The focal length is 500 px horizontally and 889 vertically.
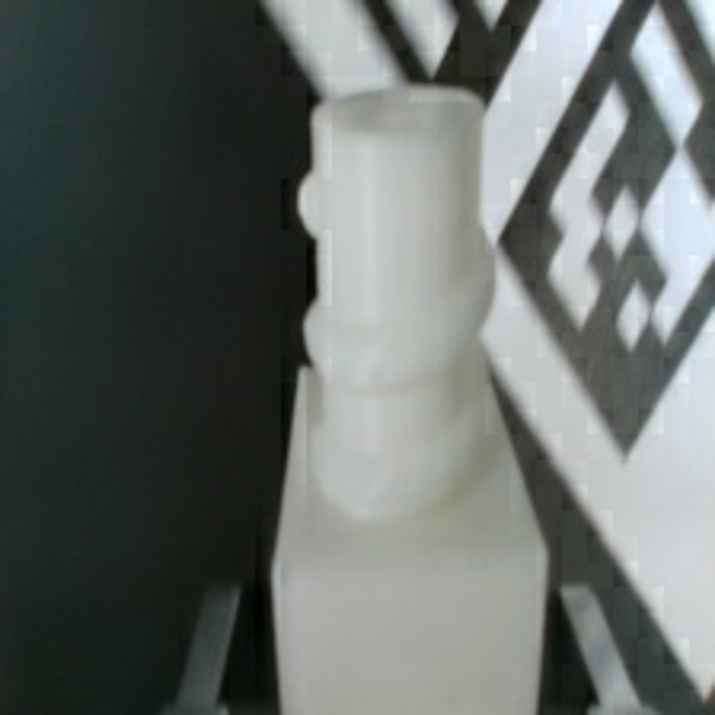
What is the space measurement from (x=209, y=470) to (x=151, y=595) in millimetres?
26

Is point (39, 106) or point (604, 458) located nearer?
point (39, 106)

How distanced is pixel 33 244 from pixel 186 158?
37mm

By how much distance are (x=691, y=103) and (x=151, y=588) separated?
151 millimetres

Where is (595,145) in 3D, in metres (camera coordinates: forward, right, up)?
(0.120, 0.055, 0.028)

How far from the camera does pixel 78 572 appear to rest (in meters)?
0.132

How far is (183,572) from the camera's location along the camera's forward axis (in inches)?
5.27

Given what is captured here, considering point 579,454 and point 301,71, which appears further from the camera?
point 579,454

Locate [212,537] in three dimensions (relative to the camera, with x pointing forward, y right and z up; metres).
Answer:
(0.132, -0.039, -0.027)

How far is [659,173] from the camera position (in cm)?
12.2

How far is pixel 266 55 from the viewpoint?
11.2cm

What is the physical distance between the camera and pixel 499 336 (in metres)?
0.127

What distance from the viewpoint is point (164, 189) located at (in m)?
0.116

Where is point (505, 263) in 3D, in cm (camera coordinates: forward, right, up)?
(12.4, 3.5, 1.2)

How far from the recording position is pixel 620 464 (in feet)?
0.446

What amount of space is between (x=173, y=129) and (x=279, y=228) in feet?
0.086

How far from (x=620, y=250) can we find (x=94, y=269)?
0.416 ft

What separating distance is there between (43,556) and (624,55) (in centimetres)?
15.8

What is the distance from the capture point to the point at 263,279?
0.121 metres

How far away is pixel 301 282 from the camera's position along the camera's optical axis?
0.122 metres
